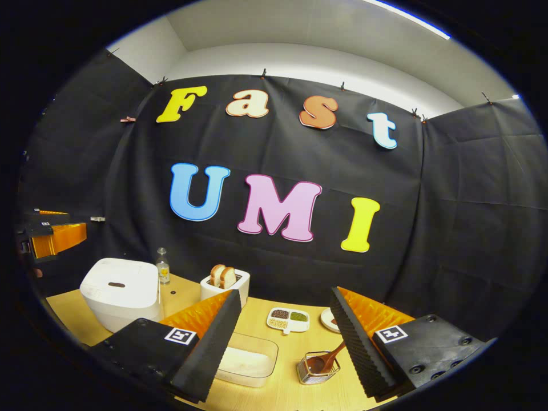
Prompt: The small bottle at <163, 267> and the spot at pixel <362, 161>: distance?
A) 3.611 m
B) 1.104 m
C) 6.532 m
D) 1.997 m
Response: B) 1.104 m

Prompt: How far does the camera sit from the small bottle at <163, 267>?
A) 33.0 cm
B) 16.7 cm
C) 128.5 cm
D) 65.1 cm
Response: D) 65.1 cm

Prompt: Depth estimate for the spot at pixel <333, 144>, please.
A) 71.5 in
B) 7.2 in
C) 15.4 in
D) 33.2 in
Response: D) 33.2 in

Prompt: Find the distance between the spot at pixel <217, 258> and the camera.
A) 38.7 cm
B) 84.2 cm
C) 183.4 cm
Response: B) 84.2 cm

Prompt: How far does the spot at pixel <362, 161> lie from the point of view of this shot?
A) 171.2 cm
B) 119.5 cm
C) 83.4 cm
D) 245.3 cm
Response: C) 83.4 cm

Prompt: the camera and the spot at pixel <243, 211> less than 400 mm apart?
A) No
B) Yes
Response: A) No

